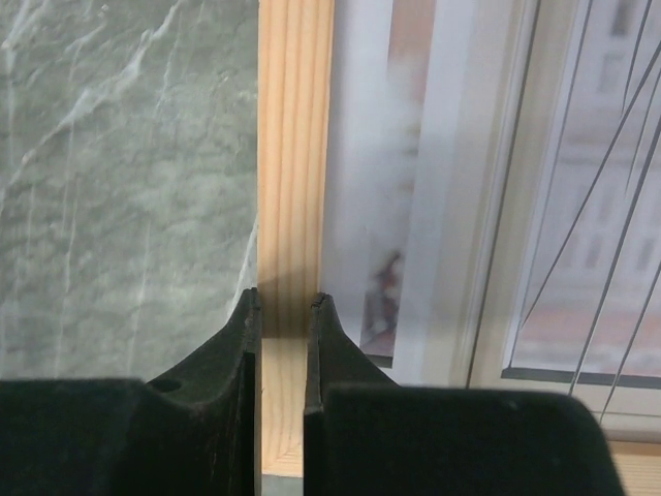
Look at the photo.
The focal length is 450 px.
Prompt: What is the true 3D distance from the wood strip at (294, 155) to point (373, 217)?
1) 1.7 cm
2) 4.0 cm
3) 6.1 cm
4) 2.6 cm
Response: 2

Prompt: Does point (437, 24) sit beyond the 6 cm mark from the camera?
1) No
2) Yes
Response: 2

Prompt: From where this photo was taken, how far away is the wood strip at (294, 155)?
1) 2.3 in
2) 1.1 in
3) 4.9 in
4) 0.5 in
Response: 3

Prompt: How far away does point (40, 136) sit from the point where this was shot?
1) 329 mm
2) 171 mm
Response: 2

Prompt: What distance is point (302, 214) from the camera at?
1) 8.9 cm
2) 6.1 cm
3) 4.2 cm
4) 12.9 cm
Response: 4

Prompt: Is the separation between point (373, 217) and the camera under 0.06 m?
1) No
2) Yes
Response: 1

